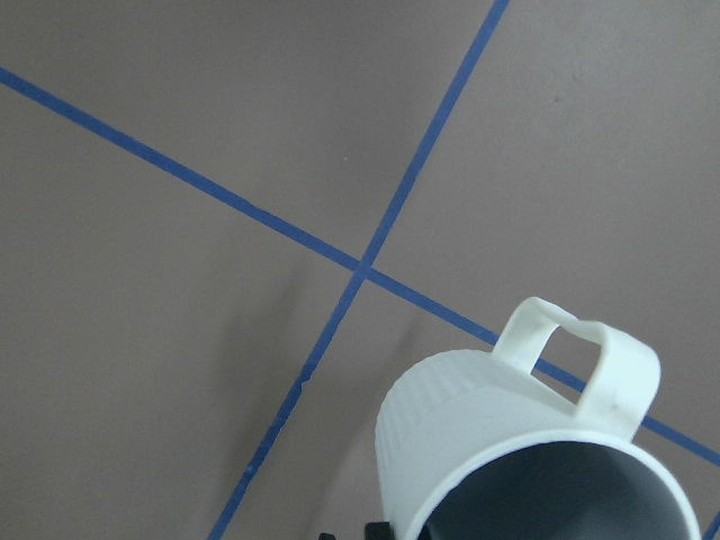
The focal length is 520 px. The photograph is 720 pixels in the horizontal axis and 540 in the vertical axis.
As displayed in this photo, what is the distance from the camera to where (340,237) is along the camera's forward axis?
404 mm

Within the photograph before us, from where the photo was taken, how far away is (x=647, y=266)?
42.7 cm

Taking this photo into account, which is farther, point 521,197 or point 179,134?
point 521,197

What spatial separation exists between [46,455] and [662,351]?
503 mm

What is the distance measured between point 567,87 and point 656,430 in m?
0.296

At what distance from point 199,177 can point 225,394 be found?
0.553 ft

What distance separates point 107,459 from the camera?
41.0cm

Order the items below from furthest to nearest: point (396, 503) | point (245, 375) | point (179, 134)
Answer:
point (245, 375) → point (179, 134) → point (396, 503)

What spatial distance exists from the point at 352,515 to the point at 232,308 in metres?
0.198

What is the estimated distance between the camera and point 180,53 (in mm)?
379

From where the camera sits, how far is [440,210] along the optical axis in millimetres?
408

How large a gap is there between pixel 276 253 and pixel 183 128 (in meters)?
0.113

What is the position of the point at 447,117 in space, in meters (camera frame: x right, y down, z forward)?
(0.066, -0.119, 0.400)

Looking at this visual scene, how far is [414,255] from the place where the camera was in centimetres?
41.0

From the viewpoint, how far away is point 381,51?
0.390m

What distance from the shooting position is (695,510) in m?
0.459

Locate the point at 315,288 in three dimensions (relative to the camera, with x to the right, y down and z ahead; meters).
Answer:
(-0.035, 0.012, 0.407)

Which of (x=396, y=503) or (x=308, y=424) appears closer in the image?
(x=396, y=503)

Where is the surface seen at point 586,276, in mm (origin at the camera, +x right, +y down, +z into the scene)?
(183, 3, 424)

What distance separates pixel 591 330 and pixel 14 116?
0.405m

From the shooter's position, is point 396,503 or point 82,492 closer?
point 396,503

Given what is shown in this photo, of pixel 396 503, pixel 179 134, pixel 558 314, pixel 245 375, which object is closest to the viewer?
pixel 396 503

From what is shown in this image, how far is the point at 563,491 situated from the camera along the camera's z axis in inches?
7.82
